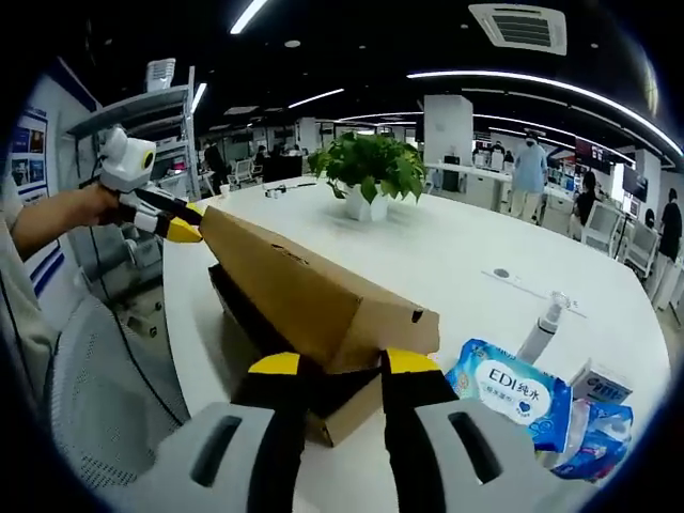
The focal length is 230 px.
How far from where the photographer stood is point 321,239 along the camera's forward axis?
0.61 m

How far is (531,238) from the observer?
0.60 metres

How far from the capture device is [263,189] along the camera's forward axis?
140.4 cm

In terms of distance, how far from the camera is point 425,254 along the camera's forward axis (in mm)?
519

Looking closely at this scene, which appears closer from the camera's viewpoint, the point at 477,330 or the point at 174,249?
the point at 477,330

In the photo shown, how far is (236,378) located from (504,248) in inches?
27.74

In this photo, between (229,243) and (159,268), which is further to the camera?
(159,268)

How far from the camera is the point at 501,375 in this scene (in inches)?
6.92

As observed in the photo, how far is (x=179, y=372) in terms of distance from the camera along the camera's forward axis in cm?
22.0

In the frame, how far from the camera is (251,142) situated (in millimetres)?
5518

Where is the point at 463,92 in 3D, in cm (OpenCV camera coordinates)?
(281.7, -376.9, 373.6)

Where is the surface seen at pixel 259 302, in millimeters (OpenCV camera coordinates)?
(-49, 29, 123)

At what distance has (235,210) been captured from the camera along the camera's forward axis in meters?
0.96

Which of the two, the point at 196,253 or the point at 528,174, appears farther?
the point at 528,174

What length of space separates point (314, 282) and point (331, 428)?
11.9 centimetres

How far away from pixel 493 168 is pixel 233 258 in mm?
5639

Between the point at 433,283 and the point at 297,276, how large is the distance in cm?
36.3
